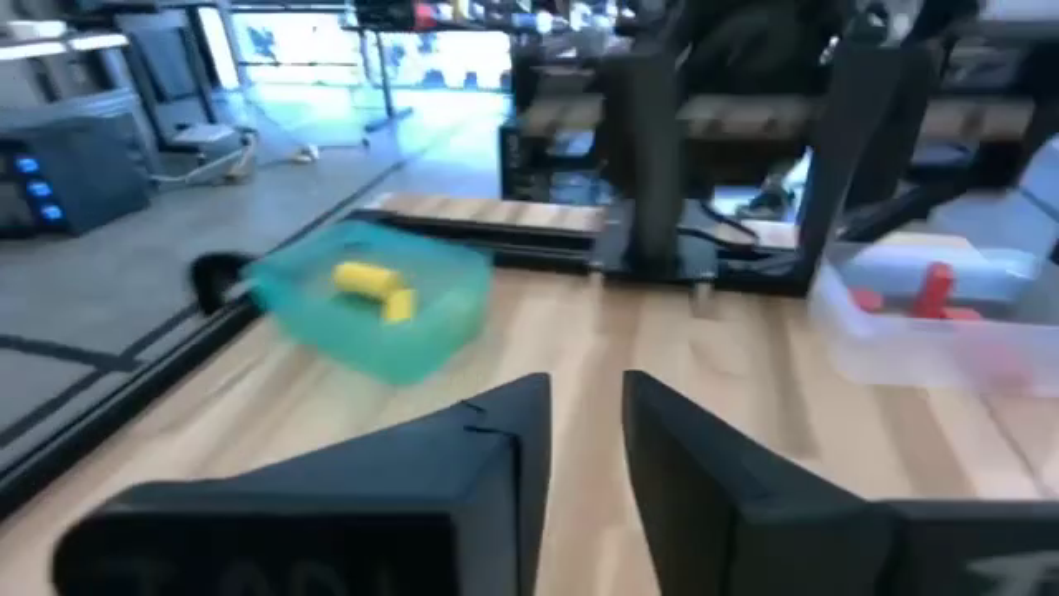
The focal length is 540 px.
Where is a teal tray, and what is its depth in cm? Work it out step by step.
Position in the image: (333, 320)
Opposite edges: (250, 270), (480, 328)
Apparent size = sqrt((480 - 250)**2 + (328 - 270)**2) = 237 px
Physical size ~ 20.3 cm
Depth = focal length * physical size / apparent size = 540 * 20.3 / 237 = 46.3 cm
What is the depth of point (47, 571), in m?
0.299
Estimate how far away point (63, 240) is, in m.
2.656
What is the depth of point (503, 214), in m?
0.719
